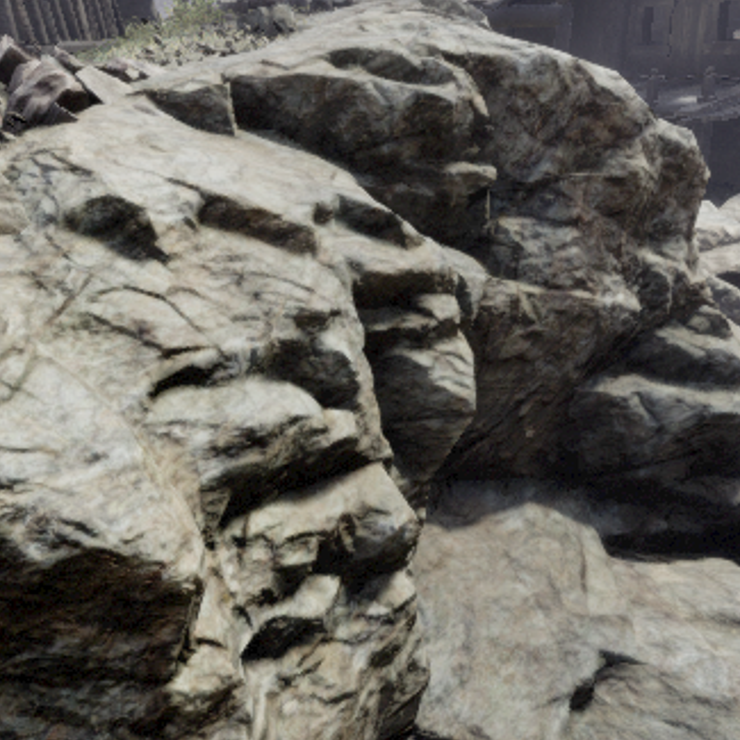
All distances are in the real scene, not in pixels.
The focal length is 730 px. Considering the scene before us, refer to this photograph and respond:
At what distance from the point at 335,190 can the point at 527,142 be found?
323cm

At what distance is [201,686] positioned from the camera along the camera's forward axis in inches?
116

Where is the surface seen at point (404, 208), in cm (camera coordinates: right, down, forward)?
(26, -145, 699)

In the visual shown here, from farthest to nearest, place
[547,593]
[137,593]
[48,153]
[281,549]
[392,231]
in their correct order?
[547,593]
[392,231]
[48,153]
[281,549]
[137,593]

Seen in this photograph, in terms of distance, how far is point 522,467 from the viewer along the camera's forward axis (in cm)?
832

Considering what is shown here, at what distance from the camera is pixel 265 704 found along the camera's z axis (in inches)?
139

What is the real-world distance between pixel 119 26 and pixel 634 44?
1564 centimetres

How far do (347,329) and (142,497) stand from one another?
7.19ft

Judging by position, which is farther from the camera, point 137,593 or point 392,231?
point 392,231

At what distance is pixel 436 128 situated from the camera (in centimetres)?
708

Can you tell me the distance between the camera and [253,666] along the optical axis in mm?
3686

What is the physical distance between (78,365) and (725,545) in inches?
338

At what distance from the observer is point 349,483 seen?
4.58 metres

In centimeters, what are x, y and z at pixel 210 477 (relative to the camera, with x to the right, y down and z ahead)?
(-81, 54, 355)

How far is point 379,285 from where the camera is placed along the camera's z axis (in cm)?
533

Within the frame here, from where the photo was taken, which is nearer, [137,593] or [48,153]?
[137,593]

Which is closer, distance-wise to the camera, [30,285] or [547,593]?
[30,285]

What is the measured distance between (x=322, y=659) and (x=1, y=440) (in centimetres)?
227

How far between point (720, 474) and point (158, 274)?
7823 mm

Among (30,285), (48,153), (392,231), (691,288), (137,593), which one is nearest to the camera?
(137,593)

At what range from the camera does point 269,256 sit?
4.56 m

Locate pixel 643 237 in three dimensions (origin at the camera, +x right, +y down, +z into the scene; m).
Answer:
(2.98, -1.43, 8.95)

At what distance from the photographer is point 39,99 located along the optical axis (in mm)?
4817
